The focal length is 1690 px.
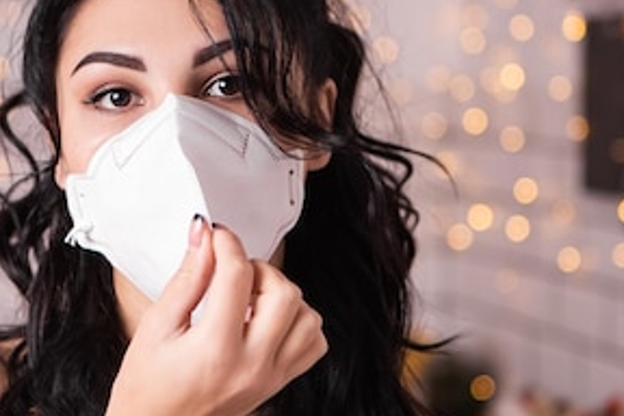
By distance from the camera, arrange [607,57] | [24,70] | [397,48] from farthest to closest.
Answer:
[397,48]
[607,57]
[24,70]

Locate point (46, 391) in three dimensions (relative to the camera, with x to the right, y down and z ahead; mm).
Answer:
(-211, 146, 1331)

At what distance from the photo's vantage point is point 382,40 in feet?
11.6

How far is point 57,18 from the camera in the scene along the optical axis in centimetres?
133

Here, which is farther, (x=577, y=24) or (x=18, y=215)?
(x=577, y=24)

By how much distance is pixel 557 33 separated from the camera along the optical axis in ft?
10.2

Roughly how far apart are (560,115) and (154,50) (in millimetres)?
1973

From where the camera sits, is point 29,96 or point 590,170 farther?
point 590,170

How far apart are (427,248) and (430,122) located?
0.87 feet

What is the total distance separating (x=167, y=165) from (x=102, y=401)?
26 centimetres

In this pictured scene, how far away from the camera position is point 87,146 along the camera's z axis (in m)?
1.24

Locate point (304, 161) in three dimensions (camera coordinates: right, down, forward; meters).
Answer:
(-0.01, -0.04, 1.28)

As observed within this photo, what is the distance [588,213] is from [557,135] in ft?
0.61

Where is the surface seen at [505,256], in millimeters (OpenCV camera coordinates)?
(383, 97, 3379)

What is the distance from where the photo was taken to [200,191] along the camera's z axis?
1153 millimetres

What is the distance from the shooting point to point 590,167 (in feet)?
9.60

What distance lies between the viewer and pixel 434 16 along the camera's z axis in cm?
359

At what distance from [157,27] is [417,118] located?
238 cm

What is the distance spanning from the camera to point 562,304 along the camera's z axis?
10.2 ft

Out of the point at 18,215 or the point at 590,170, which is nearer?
the point at 18,215

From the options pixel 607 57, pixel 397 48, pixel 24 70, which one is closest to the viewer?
pixel 24 70

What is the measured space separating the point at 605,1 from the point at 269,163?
5.87 feet

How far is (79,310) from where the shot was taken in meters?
1.39
